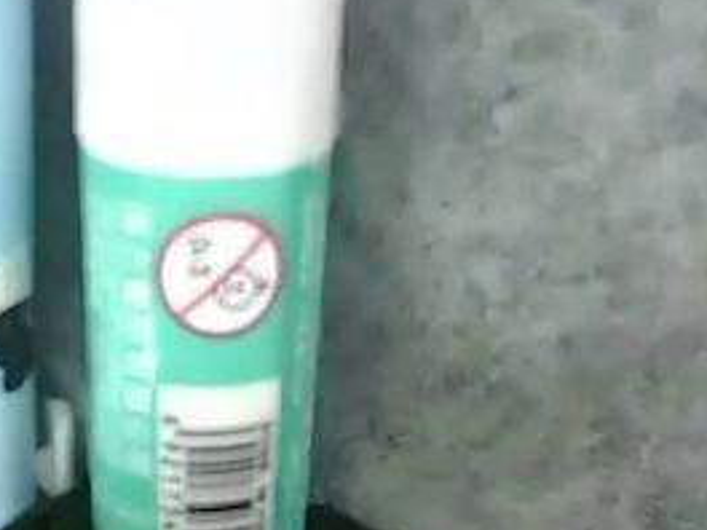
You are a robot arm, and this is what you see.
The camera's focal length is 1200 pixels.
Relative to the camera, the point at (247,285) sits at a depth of 9 cm.
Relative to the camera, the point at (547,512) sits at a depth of 12 cm.
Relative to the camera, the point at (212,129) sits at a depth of 8 cm.
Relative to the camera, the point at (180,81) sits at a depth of 8 cm.
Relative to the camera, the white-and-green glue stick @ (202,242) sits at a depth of 9 cm.
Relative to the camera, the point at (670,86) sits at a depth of 11 cm.
